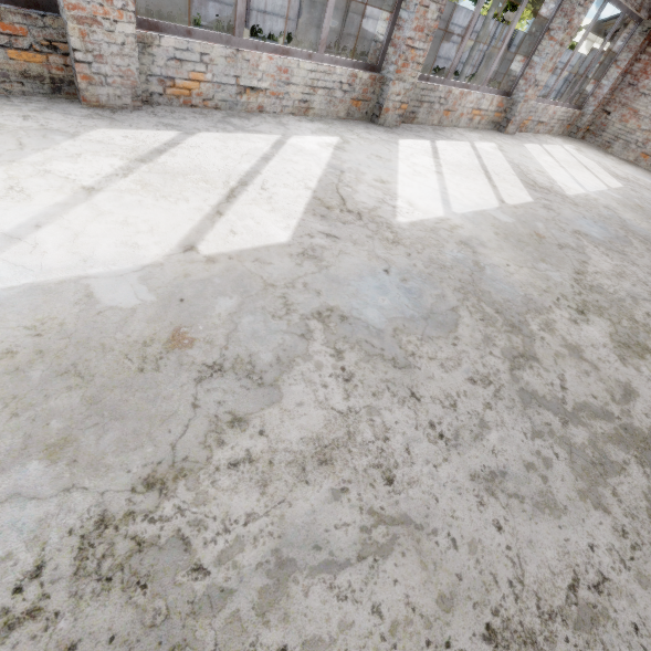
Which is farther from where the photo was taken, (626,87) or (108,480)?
(626,87)

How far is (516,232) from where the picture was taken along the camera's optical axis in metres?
4.37

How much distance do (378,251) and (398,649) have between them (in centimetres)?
263

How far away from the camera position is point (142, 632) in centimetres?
110

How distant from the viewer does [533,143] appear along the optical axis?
8990mm

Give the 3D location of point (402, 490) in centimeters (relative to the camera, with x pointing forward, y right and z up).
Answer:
(167, 36, -77)

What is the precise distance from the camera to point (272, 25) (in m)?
17.5

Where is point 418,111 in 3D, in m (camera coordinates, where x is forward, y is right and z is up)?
(6.87, 1.78, 4.15)

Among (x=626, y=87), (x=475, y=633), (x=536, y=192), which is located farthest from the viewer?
(x=626, y=87)

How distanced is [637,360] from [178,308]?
3.62 m

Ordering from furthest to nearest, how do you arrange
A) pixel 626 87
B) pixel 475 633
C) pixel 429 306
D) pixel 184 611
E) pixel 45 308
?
pixel 626 87 > pixel 429 306 > pixel 45 308 > pixel 475 633 > pixel 184 611

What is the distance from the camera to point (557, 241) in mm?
4523

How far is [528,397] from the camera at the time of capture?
2.36 metres

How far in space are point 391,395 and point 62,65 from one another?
4.54 m

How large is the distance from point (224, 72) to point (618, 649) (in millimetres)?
5904

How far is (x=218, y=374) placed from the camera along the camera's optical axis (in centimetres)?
183

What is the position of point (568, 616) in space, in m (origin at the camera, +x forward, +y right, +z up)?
(1.49, 0.99, -1.19)

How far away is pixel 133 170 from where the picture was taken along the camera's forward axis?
119 inches

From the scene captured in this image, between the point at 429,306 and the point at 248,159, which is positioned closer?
the point at 429,306

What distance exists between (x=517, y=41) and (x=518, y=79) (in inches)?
1137

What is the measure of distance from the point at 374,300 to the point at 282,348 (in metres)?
0.90

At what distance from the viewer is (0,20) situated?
3053 mm
